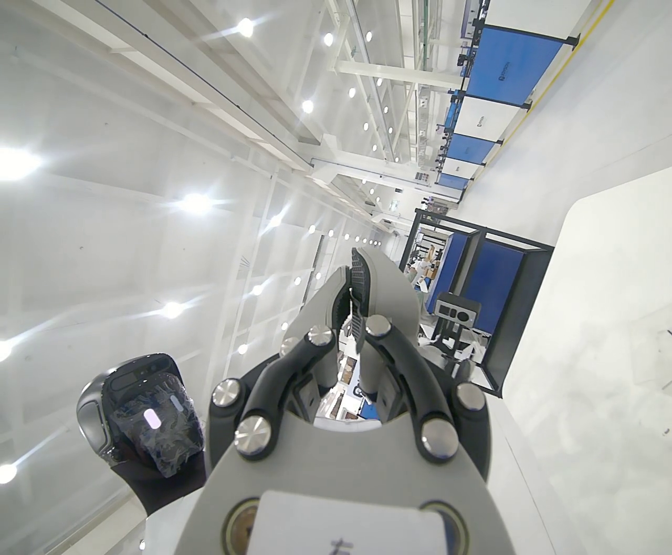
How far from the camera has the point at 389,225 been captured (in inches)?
265.52

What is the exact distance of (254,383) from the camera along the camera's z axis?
3.05 inches

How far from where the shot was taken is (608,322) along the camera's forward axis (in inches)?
17.49

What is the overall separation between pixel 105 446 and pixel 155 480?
0.347 ft

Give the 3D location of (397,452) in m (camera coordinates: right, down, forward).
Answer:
(0.012, 0.043, 0.057)

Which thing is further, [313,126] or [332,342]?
[313,126]

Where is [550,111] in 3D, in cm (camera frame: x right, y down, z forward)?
(253.8, -191.7, 300.3)

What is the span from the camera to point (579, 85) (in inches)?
93.69

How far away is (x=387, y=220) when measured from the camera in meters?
6.791

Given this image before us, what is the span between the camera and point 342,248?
23.685 feet

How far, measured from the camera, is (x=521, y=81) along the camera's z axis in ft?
11.248

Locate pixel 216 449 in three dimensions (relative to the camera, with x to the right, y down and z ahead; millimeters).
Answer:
(-35, 49, 63)

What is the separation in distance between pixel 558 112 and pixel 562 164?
0.941 m

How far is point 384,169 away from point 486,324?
14.065 feet

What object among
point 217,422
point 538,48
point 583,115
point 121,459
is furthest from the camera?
point 538,48

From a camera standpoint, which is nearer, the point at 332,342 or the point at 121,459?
the point at 332,342

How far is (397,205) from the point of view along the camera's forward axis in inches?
253.43

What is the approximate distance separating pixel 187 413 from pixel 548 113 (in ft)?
14.632

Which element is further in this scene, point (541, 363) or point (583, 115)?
point (583, 115)

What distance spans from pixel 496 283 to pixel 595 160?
4.308 ft

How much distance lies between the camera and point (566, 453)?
1.389 feet

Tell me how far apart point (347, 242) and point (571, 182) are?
5.451 meters

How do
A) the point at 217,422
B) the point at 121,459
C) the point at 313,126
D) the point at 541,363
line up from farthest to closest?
the point at 313,126, the point at 541,363, the point at 121,459, the point at 217,422
